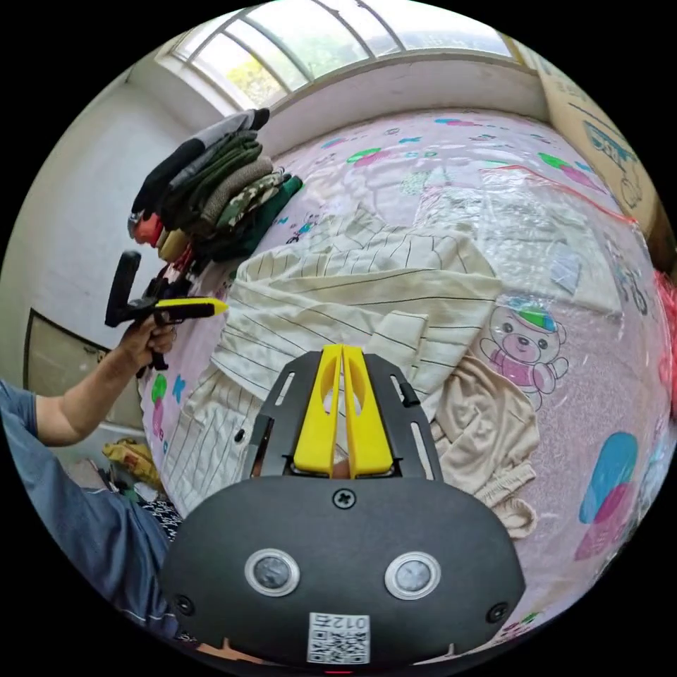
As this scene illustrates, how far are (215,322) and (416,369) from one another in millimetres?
682

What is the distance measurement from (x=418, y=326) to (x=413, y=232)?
0.733ft

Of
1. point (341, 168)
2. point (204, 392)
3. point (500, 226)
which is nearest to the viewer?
point (500, 226)

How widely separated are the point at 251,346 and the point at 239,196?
0.577 m

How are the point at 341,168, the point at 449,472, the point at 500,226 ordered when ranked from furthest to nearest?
the point at 341,168 → the point at 500,226 → the point at 449,472

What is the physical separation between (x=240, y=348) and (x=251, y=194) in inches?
21.96

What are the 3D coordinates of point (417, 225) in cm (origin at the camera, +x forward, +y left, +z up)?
(38.8, -17.7, 27.6)

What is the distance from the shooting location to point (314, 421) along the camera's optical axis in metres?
0.072

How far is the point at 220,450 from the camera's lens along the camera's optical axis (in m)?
0.396

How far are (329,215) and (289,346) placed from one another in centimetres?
44.7

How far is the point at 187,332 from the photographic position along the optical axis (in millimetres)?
731

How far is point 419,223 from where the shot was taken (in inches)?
15.22

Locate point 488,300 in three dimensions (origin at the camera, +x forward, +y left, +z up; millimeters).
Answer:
(224, -203, 62)

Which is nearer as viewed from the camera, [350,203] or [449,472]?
[449,472]

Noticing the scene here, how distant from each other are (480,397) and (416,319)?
143mm

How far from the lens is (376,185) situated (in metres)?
0.536

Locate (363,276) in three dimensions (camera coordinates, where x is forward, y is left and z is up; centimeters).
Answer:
(34.5, -4.2, 12.5)

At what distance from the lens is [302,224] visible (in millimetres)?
614

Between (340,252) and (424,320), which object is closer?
(424,320)

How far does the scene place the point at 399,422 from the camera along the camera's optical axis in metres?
0.072

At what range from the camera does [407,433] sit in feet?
0.223

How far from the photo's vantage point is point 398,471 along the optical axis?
0.190 ft

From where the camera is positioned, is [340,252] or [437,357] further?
[340,252]
